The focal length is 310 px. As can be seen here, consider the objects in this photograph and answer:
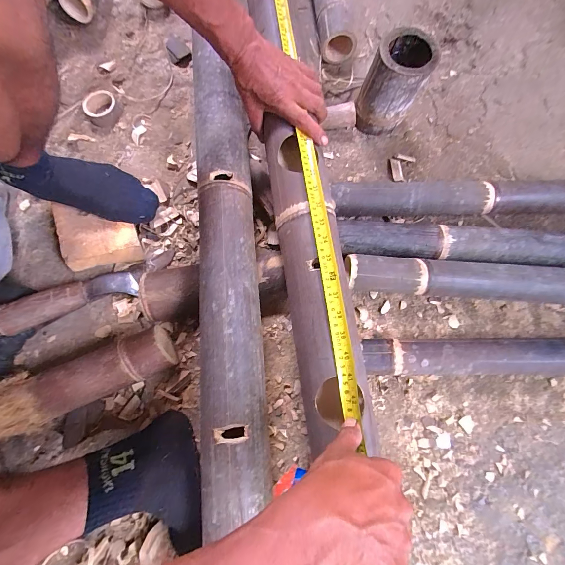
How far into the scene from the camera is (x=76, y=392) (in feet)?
1.346

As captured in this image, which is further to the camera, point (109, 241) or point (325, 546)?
point (109, 241)

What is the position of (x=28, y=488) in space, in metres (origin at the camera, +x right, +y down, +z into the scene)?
(-0.250, 0.202, 0.295)

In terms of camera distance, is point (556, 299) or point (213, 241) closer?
point (213, 241)

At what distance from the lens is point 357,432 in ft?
1.097

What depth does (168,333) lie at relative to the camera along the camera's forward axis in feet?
1.627

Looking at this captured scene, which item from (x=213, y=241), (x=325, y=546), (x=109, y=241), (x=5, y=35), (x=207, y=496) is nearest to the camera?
(x=5, y=35)

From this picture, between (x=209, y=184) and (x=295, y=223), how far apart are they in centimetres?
14.6

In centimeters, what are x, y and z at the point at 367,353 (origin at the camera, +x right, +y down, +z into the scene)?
(12.4, 10.4, 45.9)

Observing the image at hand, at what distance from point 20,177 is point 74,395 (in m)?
0.307

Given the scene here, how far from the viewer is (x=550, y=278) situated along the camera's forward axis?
49.6cm

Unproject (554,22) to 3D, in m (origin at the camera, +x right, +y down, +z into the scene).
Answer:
(0.599, -0.573, 0.703)

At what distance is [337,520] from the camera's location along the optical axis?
0.225 meters

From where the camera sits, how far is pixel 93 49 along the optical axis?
696 mm

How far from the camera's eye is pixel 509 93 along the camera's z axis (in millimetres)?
645

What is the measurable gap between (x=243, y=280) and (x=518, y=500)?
0.506 meters

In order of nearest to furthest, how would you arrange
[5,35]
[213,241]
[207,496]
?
[5,35], [207,496], [213,241]

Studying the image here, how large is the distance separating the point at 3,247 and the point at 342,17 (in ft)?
2.532

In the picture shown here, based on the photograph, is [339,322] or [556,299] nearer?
[339,322]

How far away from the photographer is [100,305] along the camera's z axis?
0.504 m

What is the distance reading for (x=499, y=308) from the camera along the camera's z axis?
0.535 meters

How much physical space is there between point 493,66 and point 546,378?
62.7 cm

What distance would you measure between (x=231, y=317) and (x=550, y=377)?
521mm
